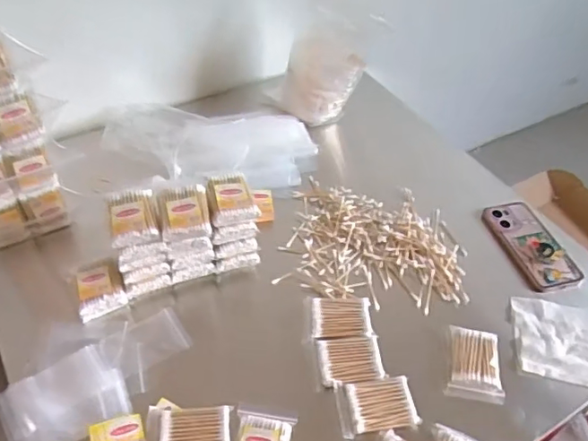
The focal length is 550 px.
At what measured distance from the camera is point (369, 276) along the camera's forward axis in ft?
2.485

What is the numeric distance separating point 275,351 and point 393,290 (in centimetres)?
17.8

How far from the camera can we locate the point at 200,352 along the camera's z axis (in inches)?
30.02

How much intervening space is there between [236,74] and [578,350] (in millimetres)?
704

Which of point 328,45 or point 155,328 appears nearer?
point 155,328

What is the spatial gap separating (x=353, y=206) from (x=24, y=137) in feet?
1.510

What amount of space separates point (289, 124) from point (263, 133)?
62 mm

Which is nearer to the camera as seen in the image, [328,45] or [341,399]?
[341,399]

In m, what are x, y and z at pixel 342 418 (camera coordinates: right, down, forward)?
(0.054, 0.220, 0.611)

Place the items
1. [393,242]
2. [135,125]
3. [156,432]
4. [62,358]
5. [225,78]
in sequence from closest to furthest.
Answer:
1. [156,432]
2. [62,358]
3. [393,242]
4. [135,125]
5. [225,78]

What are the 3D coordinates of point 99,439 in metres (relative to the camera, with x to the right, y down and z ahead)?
(-0.206, 0.232, 0.581)

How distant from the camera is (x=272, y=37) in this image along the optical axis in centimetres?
101.8

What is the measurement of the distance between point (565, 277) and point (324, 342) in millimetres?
363

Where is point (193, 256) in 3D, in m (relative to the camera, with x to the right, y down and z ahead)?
(-0.130, 0.047, 0.709)

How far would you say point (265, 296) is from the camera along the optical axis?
29.38 inches

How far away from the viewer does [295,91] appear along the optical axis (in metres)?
0.958

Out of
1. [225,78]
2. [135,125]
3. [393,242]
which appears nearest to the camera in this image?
[393,242]

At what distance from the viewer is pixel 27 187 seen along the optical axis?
0.726 meters

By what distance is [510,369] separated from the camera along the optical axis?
66.9 centimetres

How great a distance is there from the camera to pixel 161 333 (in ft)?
2.217

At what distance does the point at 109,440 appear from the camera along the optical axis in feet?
1.908

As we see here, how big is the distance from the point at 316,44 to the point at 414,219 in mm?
344

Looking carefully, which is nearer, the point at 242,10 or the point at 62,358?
the point at 62,358
